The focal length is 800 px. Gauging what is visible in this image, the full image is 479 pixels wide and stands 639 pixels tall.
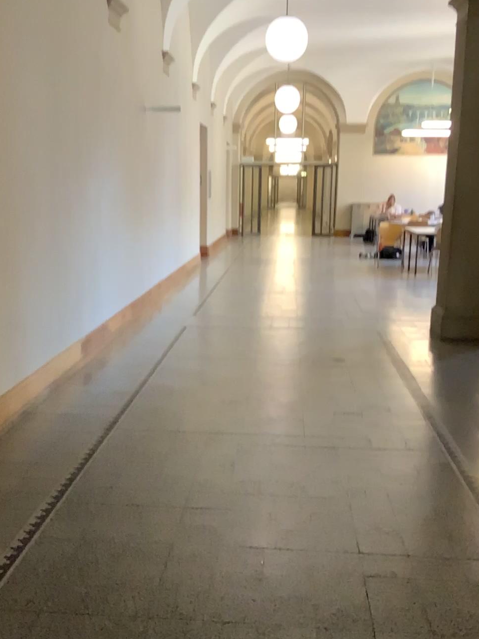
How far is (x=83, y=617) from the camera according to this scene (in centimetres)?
281

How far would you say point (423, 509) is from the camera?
12.7ft

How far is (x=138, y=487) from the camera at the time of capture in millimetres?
4091

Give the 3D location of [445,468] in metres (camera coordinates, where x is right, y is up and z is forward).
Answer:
(1.15, -0.83, 4.44)

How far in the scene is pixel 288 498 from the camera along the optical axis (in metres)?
3.99

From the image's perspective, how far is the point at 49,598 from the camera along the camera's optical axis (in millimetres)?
2932

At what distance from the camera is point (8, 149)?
4984 mm

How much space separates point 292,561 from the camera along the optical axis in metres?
3.30

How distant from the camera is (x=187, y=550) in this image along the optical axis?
338 centimetres

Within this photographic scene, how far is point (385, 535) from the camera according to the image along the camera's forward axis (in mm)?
3572
